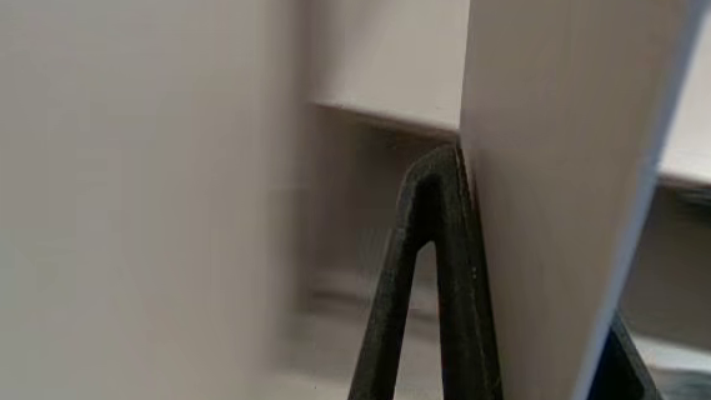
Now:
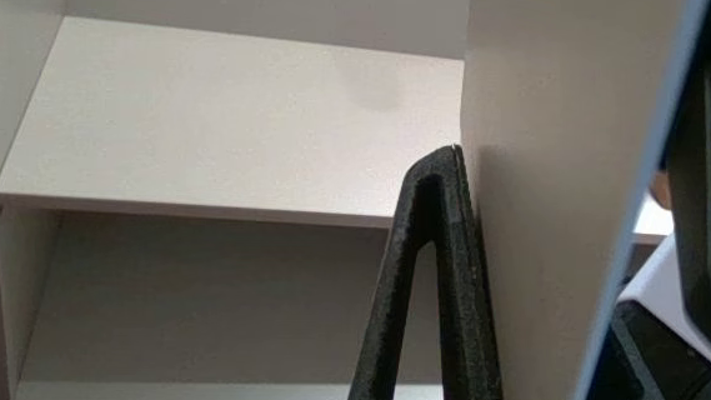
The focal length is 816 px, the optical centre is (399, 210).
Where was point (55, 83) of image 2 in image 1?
[390, 17]
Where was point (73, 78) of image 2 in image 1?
[405, 14]
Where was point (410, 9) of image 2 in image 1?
out of view
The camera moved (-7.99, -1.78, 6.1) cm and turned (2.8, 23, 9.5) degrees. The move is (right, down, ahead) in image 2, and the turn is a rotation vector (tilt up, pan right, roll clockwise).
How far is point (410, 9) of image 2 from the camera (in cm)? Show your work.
Match in image 1: out of view, so can't triangulate
Depth by eye ≈ 126.4 cm
